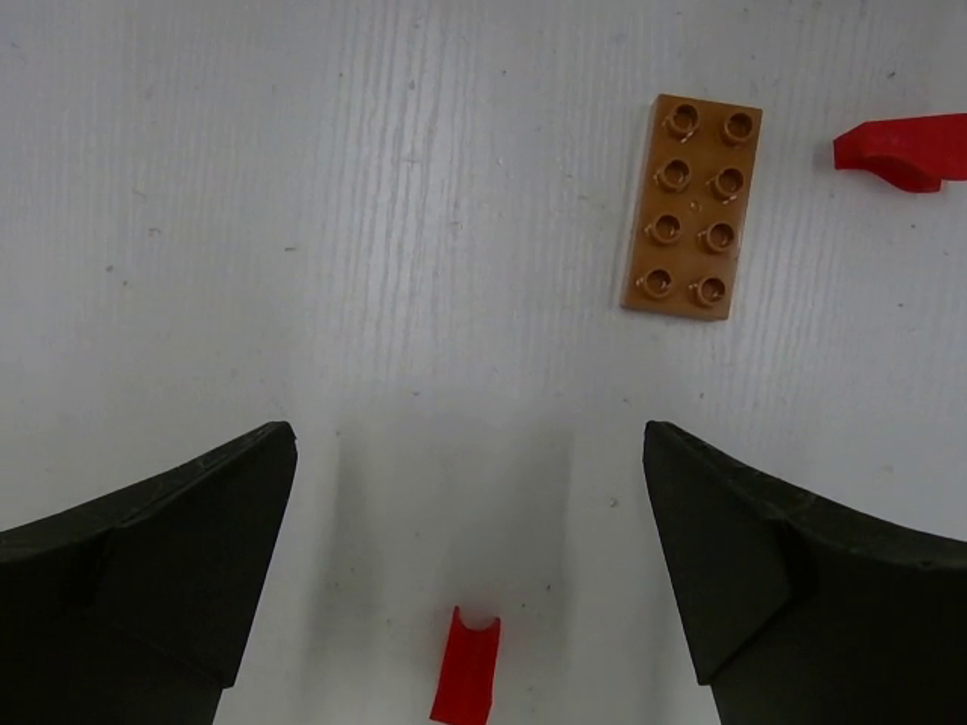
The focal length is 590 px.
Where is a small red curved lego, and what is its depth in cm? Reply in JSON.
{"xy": [466, 684], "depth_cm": 16.9}
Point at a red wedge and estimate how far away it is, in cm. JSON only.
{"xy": [905, 151], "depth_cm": 16.8}
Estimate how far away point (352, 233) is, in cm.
18.6
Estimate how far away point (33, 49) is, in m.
0.184
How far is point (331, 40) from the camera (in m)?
0.183
